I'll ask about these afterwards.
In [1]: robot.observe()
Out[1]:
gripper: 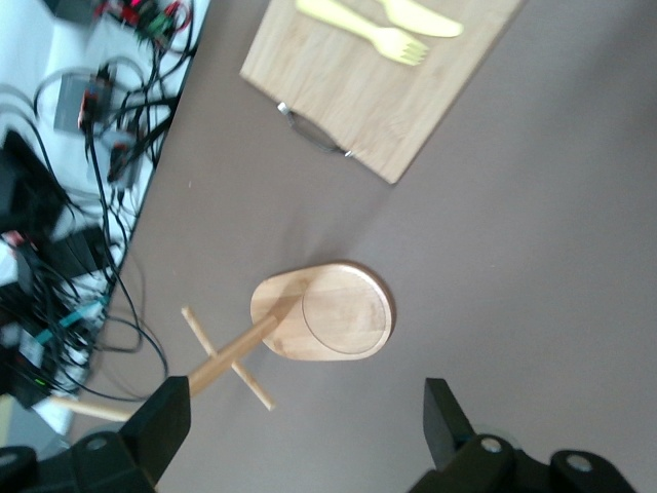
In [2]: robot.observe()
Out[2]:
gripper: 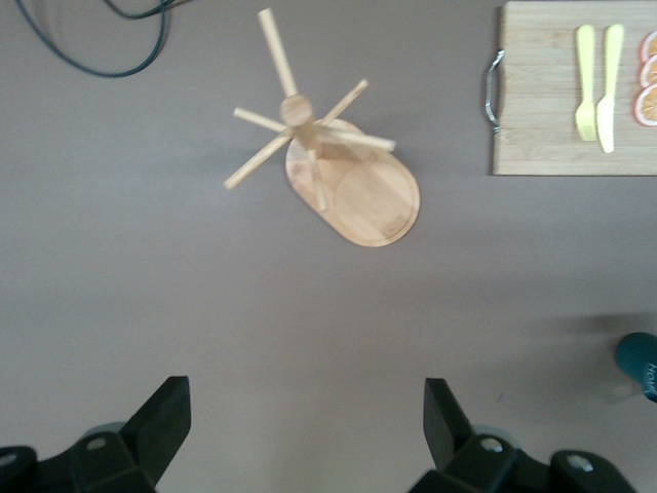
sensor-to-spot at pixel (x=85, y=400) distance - 0.66 metres
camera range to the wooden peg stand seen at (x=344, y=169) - 0.59 metres
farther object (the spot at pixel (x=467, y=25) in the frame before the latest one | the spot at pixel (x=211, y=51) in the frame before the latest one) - The spot at pixel (x=211, y=51) in the frame before the latest one
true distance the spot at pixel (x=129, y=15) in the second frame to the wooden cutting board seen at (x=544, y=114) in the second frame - 0.62 metres
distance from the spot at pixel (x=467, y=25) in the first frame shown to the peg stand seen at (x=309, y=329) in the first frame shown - 0.41 metres
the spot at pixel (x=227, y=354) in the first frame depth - 0.48 metres
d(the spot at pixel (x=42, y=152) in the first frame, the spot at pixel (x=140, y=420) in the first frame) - 0.78 metres
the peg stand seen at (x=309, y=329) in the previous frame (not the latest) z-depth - 0.56 metres
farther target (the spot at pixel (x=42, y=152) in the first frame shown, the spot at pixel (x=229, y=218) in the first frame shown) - The spot at pixel (x=42, y=152) in the first frame shown
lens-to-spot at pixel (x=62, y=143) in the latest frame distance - 0.60 metres
